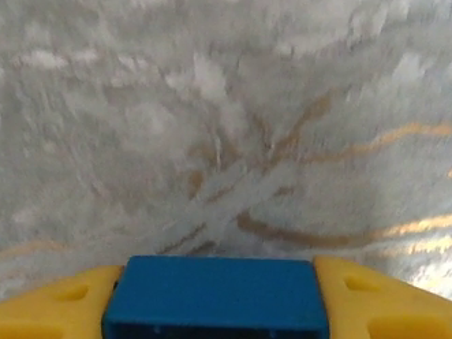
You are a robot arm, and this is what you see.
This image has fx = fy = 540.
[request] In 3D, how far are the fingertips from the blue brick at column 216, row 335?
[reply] 0.021 metres
